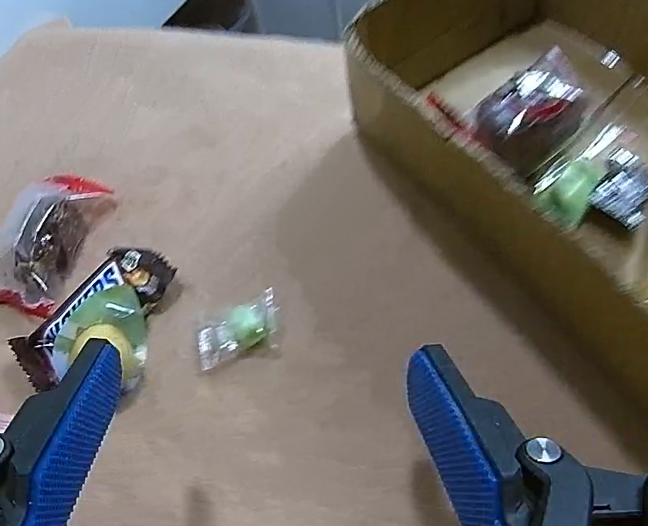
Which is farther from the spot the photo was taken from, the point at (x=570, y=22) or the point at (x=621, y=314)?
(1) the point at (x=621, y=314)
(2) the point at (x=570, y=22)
2
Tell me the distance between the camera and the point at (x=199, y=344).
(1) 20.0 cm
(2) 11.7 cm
1
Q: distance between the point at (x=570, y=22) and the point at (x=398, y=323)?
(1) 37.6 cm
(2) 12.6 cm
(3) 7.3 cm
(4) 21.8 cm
4
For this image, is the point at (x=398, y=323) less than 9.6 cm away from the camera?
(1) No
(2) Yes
1
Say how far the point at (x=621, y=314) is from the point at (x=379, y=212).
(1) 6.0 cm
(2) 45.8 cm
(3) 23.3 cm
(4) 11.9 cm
4
